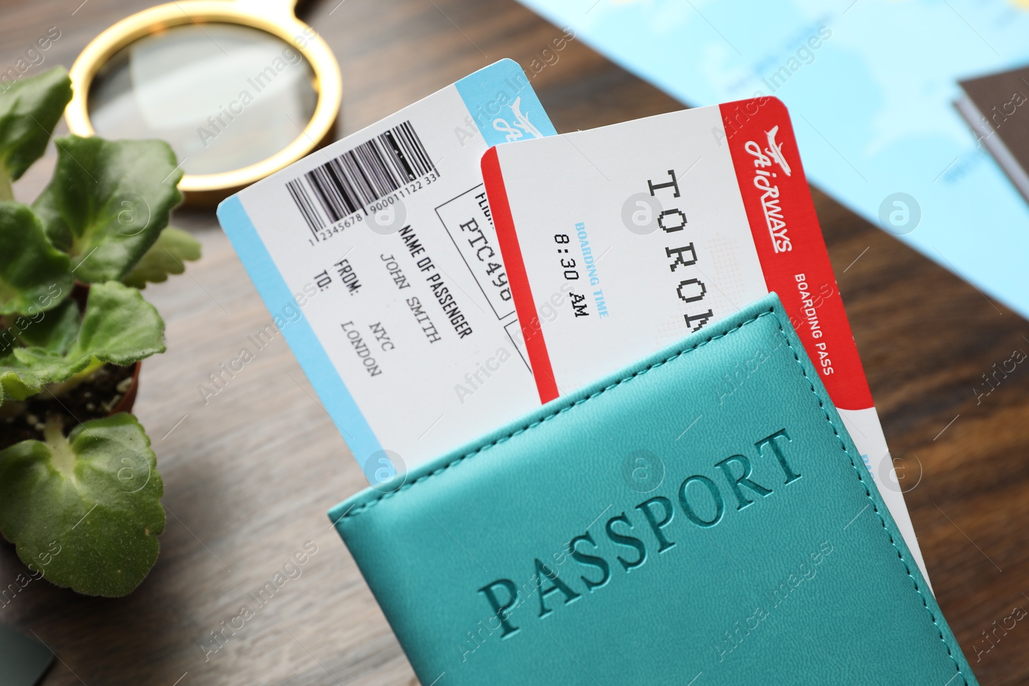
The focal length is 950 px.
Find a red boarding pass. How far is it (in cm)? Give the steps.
Pixel: (672, 254)
Opposite edges: (483, 159), (878, 418)
Apparent span = sqrt((878 - 483)^2 + (418 - 159)^2) = 472 px
Actual span ≈ 9.8 cm
Distance = focal length * actual span / apparent span = 950 * 9.8 / 472 = 19.7 cm
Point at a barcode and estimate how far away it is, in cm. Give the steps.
Pixel: (360, 176)
Opposite edges: (296, 207), (423, 145)
Apparent span = sqrt((423 - 296)^2 + (207 - 145)^2) = 141 px
Actual span ≈ 3.0 cm
Distance = focal length * actual span / apparent span = 950 * 3.0 / 141 = 20.2 cm
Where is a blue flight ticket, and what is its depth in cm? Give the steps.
Pixel: (400, 272)
Opposite edges: (391, 476), (409, 106)
Apparent span = sqrt((409 - 391)^2 + (476 - 106)^2) = 370 px
Actual span ≈ 7.7 cm
Distance = focal length * actual span / apparent span = 950 * 7.7 / 370 = 19.8 cm
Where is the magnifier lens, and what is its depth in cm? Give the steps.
Pixel: (207, 94)
Opposite edges: (90, 94), (316, 96)
Apparent span = sqrt((316 - 90)^2 + (96 - 94)^2) = 226 px
Actual span ≈ 6.3 cm
Distance = focal length * actual span / apparent span = 950 * 6.3 / 226 = 26.5 cm
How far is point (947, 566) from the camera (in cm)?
22.4
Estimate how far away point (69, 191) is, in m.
0.183
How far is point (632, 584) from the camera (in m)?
0.168
